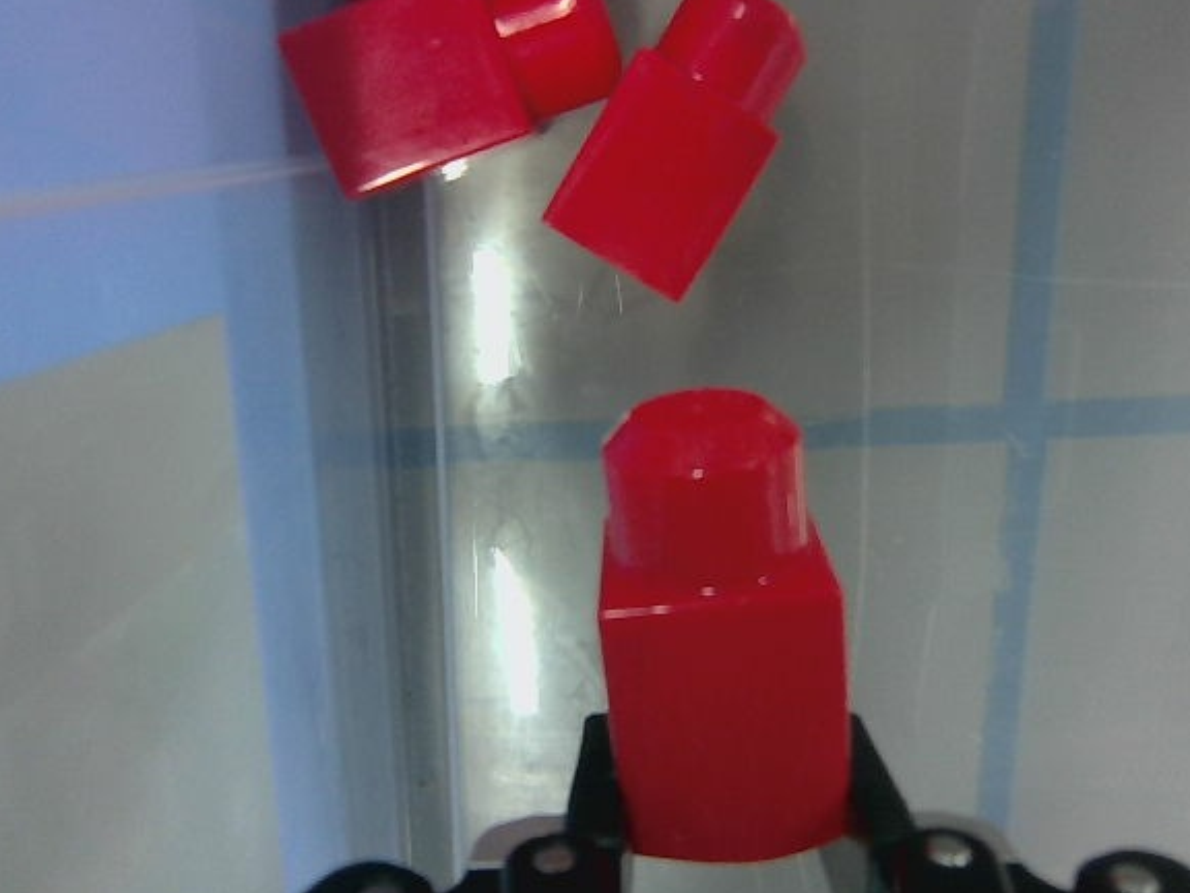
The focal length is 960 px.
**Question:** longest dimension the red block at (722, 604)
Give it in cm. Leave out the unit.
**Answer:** 6.2

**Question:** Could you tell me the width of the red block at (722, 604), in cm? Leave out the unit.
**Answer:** 3.0

